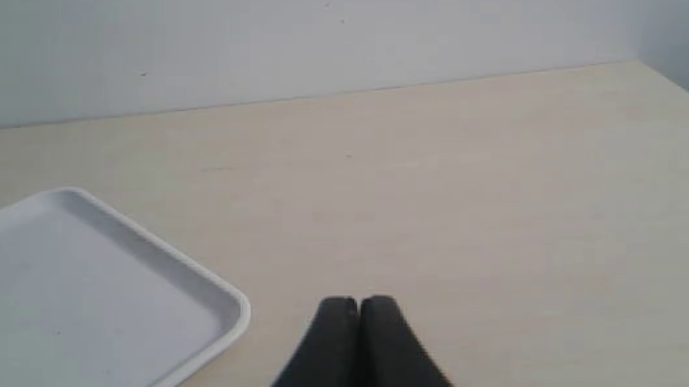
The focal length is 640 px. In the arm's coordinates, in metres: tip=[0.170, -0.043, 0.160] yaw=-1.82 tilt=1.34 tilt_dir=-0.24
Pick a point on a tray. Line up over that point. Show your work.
Tray: at (81, 323)
Where the gripper would land: below the image
Gap right in the image ≈ -0.179 m
Gap up in the image ≈ 0.204 m
Image right, in the arm's axes = (cos(yaw), sin(yaw)) = (cos(-1.82), sin(-1.82)) = (-0.247, -0.969)
Image up, in the arm's axes = (-sin(yaw), cos(yaw)) = (0.969, -0.247)
Move = gap right · image right + gap up · image up = -0.179 · (-0.247, -0.969) + 0.204 · (0.969, -0.247) = (0.242, 0.123) m
Goal = tip + move = (0.170, -0.043) + (0.242, 0.123) = (0.412, 0.080) m
Distance to move = √(0.242² + 0.123²) = 0.271 m
Already lined up (within 0.02 m)? 0.271 ≥ 0.02, so no
